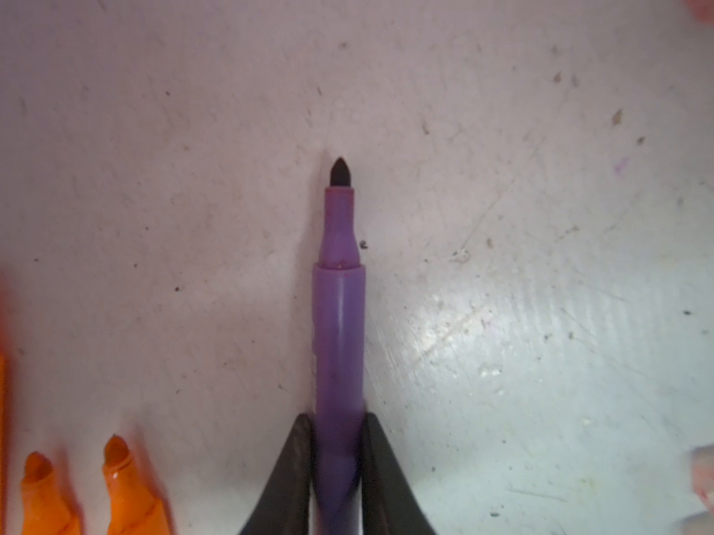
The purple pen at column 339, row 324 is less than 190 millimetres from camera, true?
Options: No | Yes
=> Yes
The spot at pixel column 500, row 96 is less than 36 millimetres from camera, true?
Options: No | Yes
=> No
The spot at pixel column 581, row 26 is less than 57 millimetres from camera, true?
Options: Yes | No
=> No
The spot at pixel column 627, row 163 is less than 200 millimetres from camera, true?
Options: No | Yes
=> Yes
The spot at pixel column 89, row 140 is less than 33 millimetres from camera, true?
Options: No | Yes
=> No
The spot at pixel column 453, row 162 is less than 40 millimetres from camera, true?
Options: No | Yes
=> No
